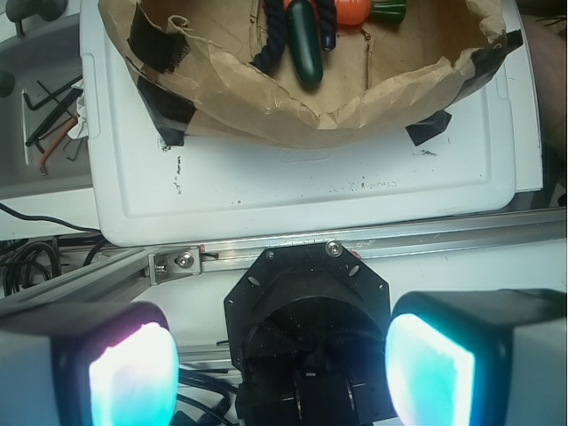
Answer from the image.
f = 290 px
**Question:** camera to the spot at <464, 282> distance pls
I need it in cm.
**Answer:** The spot at <464, 282> has a depth from the camera of 29.4 cm.

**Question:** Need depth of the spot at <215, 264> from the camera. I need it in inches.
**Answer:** The spot at <215, 264> lies at roughly 12.0 in from the camera.

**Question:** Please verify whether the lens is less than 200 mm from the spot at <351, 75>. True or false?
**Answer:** False

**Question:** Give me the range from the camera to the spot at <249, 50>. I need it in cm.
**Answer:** The spot at <249, 50> is at a depth of 27.6 cm.

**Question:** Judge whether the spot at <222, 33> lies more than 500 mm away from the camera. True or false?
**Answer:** False

